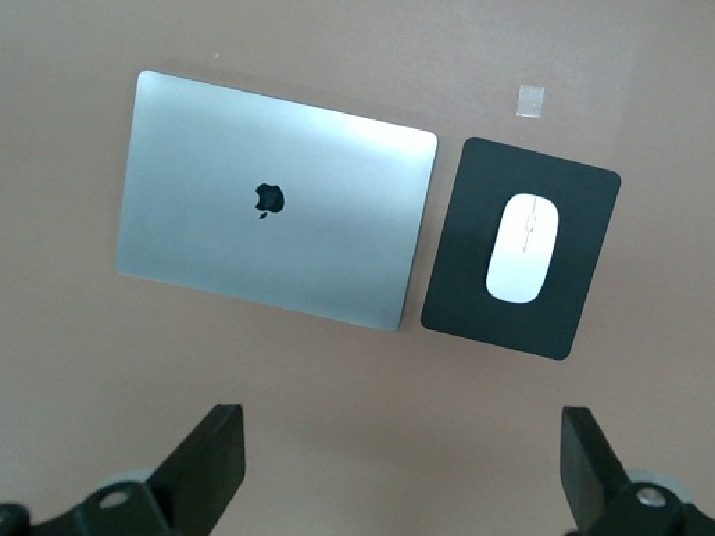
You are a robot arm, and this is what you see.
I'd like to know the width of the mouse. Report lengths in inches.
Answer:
approximately 2.3 in
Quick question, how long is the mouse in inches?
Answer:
approximately 4.5 in
